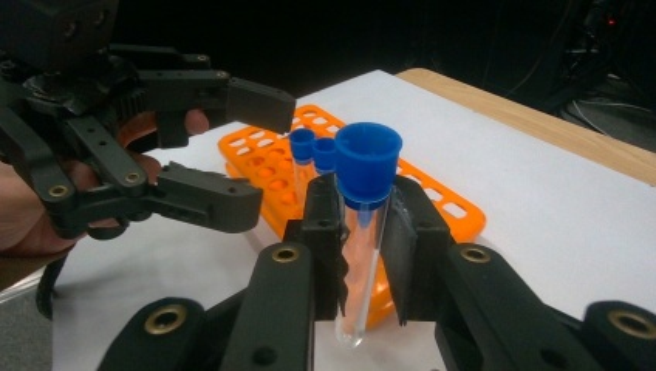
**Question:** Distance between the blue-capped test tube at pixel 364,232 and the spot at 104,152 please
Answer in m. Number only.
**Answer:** 0.115

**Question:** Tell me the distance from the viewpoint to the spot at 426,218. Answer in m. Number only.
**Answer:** 0.074

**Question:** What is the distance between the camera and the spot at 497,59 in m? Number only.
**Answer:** 1.344

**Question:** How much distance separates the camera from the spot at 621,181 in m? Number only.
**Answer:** 0.325

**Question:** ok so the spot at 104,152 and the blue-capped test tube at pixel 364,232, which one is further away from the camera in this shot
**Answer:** spot at 104,152

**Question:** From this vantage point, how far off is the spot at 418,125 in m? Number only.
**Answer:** 0.435

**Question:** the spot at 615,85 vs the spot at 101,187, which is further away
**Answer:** spot at 615,85

